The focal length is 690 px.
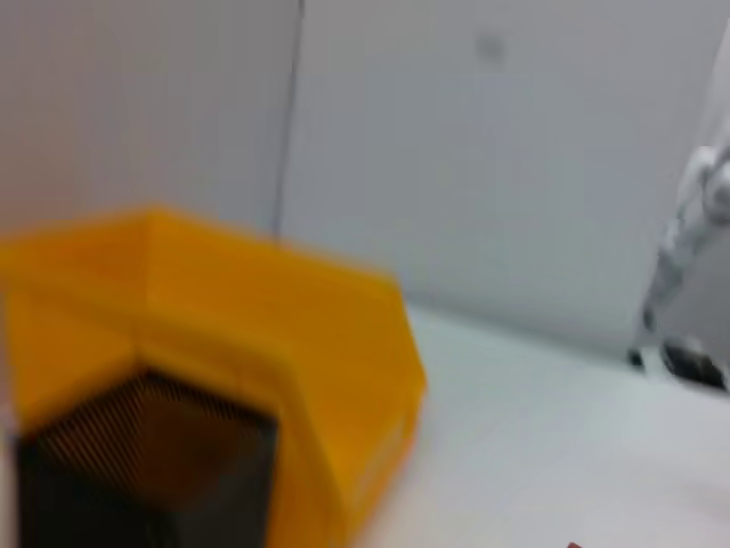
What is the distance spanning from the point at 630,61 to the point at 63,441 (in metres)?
0.596

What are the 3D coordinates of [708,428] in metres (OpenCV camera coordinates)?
(0.291, 0.126, 0.581)

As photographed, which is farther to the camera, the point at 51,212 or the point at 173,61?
the point at 173,61

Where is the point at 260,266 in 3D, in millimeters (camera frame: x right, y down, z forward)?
(-63, -7, 449)

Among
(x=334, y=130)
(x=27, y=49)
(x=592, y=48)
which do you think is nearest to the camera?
(x=27, y=49)

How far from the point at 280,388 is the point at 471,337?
399 millimetres

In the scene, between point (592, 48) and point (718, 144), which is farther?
point (718, 144)

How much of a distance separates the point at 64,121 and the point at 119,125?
5.4 cm

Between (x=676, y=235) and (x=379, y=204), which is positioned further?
(x=676, y=235)

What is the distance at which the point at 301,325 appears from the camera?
44.8 centimetres

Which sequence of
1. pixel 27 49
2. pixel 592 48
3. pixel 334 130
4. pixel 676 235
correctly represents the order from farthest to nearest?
pixel 676 235
pixel 334 130
pixel 592 48
pixel 27 49

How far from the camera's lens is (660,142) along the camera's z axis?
0.668 metres

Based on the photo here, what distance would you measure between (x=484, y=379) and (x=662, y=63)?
338 millimetres

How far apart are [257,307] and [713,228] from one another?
159.2 cm

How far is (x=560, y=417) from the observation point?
21.87 inches

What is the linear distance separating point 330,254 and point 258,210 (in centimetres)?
10.0

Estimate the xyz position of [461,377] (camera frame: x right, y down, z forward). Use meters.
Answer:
(0.089, 0.086, 0.593)

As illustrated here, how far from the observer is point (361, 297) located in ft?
1.404

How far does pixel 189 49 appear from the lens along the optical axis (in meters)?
0.541

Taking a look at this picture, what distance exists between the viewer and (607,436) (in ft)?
1.771

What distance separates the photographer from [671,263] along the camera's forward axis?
1.808 m

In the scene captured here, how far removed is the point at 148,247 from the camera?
1.561 feet

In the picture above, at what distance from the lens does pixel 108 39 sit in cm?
45.1
